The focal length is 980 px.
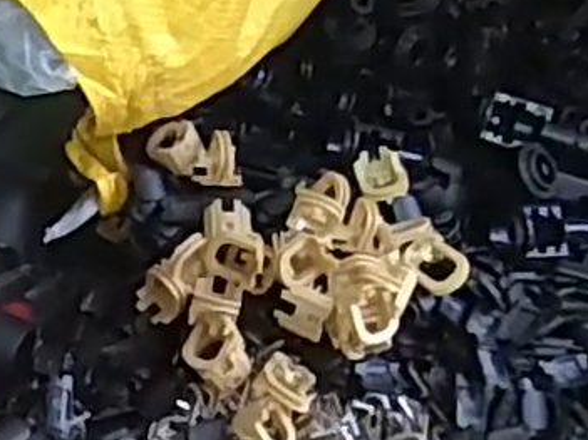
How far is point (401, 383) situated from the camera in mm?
438

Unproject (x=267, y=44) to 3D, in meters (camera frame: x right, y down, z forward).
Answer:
(-0.013, -0.079, 0.442)

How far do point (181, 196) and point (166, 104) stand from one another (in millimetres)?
47

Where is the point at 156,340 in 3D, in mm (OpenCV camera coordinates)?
(-61, 53, 431)

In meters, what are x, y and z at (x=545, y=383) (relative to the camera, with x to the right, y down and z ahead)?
(0.103, 0.069, 0.442)

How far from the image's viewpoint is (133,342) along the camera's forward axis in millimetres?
429

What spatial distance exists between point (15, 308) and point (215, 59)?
0.493 ft

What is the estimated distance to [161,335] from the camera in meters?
0.43

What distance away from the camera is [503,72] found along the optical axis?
51.5cm

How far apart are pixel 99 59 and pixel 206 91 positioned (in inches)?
2.52

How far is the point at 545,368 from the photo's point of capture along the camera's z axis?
0.45m

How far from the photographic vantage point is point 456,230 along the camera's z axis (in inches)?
18.67

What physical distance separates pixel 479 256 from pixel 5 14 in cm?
23.7

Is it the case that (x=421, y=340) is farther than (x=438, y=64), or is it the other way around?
(x=438, y=64)

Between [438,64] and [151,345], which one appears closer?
[151,345]

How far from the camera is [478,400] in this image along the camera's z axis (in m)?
0.43

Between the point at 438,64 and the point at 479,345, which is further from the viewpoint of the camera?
the point at 438,64

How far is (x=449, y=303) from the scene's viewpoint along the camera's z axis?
0.45m

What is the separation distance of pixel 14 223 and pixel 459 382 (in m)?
0.21

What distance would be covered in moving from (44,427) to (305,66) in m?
0.22

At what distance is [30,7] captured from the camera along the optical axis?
362mm
